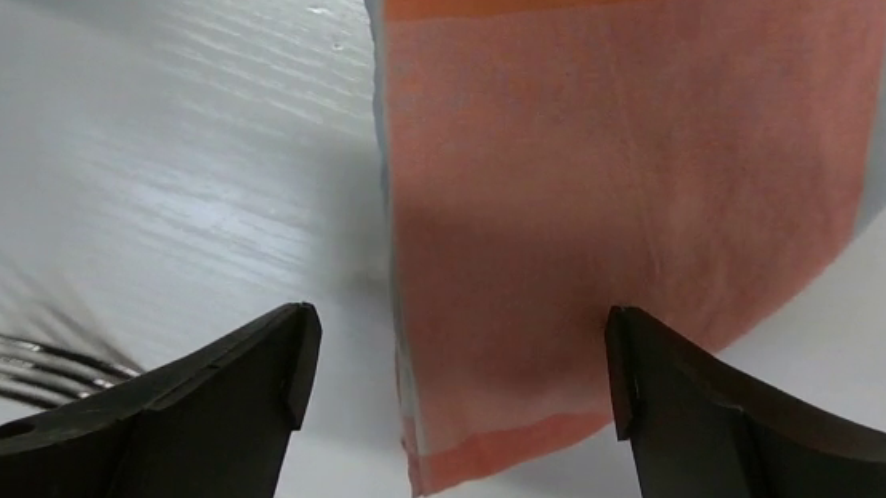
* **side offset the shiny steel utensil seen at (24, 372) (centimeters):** left: 12.4
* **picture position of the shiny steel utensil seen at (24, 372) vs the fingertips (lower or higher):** lower
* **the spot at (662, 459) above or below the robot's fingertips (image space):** below
